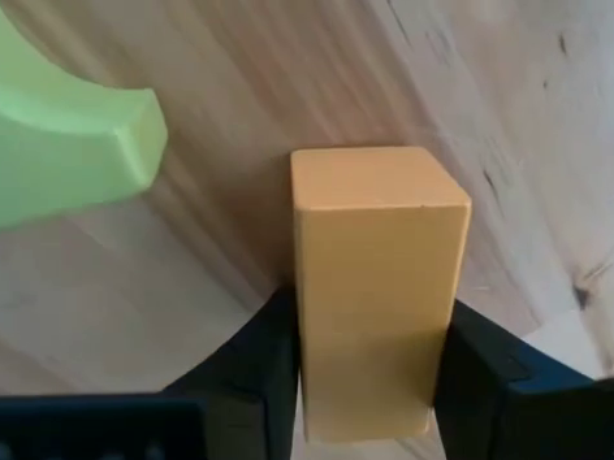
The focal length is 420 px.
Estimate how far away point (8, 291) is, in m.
0.096
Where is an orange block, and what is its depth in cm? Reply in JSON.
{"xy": [375, 281], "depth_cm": 7.5}
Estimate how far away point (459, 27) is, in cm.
8.7
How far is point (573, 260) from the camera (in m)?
0.125
